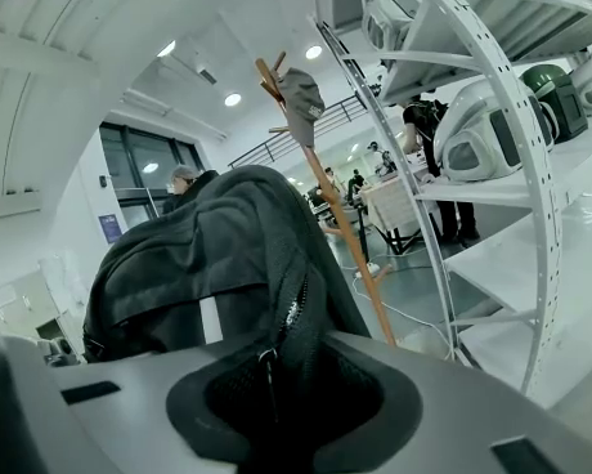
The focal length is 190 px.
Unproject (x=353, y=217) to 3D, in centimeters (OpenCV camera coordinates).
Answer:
(60.7, -21.0, 199.8)

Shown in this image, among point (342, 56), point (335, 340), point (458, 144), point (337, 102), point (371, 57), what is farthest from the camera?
point (337, 102)

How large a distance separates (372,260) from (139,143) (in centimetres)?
542.4

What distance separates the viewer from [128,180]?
10.277ft

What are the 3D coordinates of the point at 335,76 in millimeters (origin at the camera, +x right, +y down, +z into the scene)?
(1158, -4743, 4687)

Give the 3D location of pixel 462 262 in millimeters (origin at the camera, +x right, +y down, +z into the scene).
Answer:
(743, 116, 706)

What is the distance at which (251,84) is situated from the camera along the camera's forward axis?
4.63 meters

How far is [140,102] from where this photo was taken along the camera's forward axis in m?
3.08

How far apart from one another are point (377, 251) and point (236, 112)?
6113 millimetres

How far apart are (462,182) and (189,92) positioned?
5765mm

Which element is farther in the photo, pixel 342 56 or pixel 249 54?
pixel 249 54

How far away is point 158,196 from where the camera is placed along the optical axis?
12.212 ft

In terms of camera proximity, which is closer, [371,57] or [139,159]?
[371,57]

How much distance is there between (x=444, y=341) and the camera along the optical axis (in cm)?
86.5

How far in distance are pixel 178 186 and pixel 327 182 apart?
149.5cm

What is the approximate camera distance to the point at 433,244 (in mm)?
761

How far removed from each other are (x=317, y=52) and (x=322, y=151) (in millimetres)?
2902

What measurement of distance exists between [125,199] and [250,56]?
433.9cm

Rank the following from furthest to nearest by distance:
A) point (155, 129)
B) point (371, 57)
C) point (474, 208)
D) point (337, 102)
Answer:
point (337, 102), point (155, 129), point (474, 208), point (371, 57)

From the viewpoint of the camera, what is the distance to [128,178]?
314.0cm

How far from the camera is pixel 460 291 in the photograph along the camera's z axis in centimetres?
100.6

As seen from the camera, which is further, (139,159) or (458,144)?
(139,159)

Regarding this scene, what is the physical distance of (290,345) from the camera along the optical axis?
9.0 centimetres
